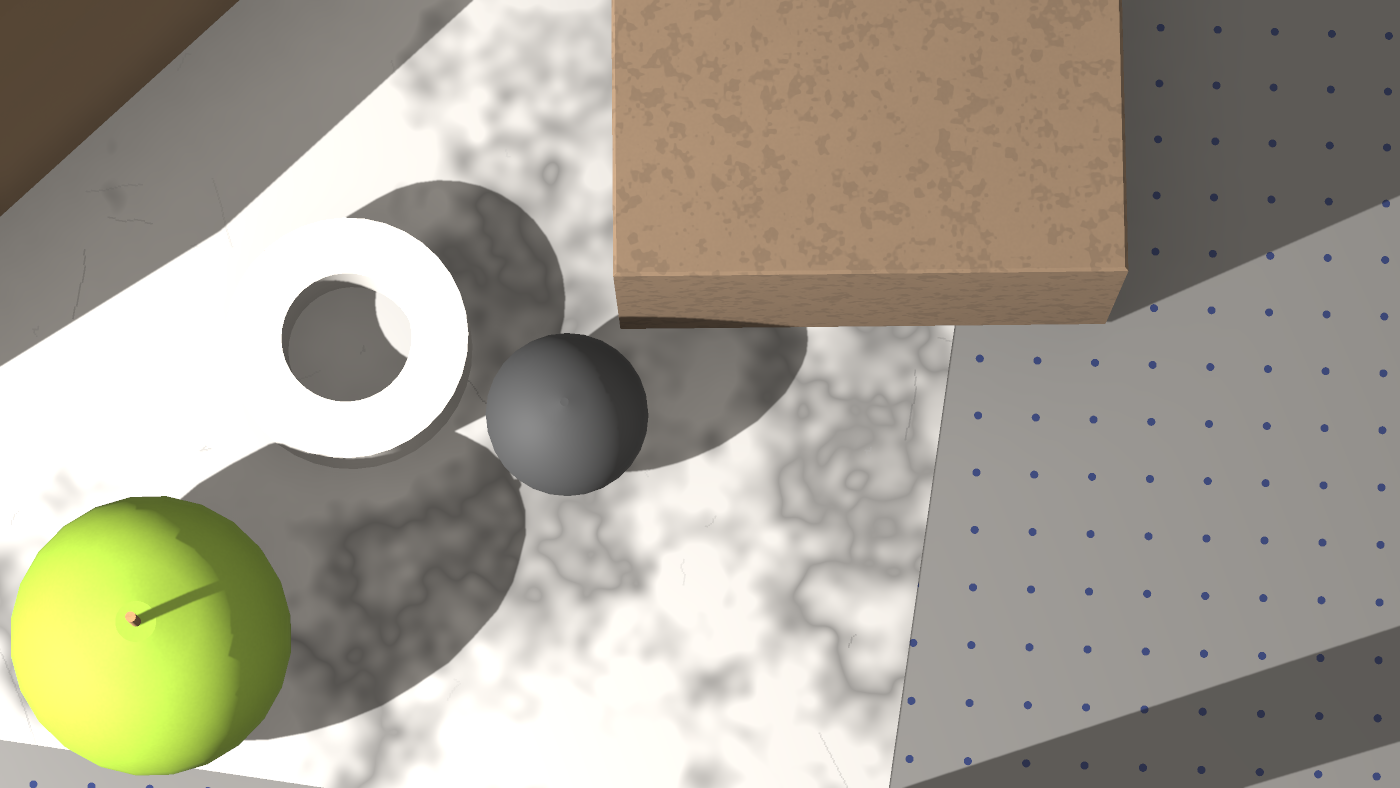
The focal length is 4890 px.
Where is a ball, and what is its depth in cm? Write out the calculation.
Position in the image: (567, 414)
Edges: (541, 338), (592, 491)
Apparent span = √((592 − 541)² + (491 − 338)²) = 161 px
True span ≈ 3.9 cm
Depth = focal length × true span / apparent span = 4890 × 3.9 / 161 = 118.5 cm
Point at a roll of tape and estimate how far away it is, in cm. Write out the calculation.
Position in the image: (316, 274)
Edges: (293, 231), (405, 455)
Apparent span = √((405 − 293)² + (455 − 231)²) = 250 px
True span ≈ 6.2 cm
Depth = focal length × true span / apparent span = 4890 × 6.2 / 250 = 121.3 cm
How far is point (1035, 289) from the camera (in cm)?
116.9
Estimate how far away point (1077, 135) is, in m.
1.151
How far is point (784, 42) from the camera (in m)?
1.155
